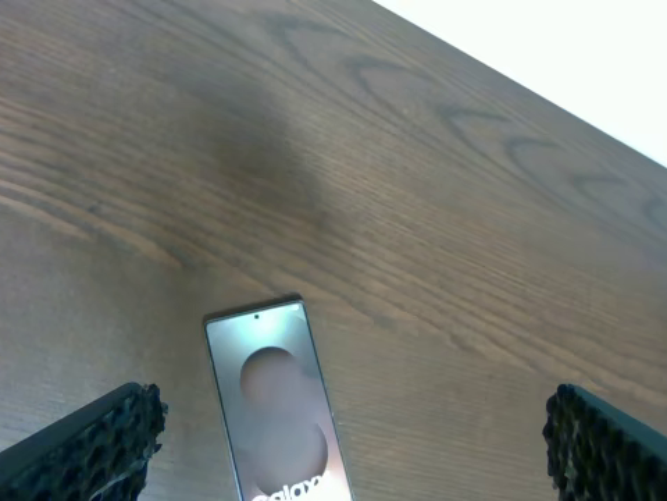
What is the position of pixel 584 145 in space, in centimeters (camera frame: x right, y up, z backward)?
(32.8, 13.7, -57.2)

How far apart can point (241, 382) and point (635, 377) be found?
1.443 ft

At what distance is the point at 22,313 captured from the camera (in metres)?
0.291

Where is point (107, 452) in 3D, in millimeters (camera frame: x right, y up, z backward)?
(-40, -36, -81)

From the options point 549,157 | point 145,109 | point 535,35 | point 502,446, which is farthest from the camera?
point 549,157

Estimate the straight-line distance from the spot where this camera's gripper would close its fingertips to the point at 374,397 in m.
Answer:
0.282

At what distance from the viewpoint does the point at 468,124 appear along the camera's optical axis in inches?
19.57

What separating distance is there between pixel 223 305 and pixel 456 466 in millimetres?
235

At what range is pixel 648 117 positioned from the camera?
0.563 m

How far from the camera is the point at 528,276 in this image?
0.467 m

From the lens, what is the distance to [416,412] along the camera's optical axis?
1.223 ft

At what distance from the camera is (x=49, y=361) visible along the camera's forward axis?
288 mm

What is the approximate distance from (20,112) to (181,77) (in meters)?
0.118

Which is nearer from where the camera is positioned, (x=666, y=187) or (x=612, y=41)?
(x=612, y=41)

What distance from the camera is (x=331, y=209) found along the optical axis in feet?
1.304

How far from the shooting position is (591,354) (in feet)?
1.543

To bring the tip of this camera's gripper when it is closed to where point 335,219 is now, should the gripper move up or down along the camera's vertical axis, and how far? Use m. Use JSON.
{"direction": "up", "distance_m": 0.061}

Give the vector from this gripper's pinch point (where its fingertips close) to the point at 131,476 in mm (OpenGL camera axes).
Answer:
(-43, -10, 6)

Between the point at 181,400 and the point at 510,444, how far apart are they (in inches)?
11.32

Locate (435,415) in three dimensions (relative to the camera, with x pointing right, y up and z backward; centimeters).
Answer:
(8.7, -14.0, -37.9)

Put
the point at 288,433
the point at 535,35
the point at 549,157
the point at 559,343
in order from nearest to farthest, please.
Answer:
the point at 288,433
the point at 559,343
the point at 535,35
the point at 549,157

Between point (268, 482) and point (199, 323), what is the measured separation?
0.392 ft

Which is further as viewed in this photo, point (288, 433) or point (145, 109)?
point (145, 109)

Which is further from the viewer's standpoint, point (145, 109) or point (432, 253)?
point (432, 253)

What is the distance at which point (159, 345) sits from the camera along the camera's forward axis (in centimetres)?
31.4

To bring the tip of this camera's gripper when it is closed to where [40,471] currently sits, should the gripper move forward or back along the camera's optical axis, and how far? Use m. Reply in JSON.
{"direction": "back", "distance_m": 0.031}

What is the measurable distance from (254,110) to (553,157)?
1.205 ft
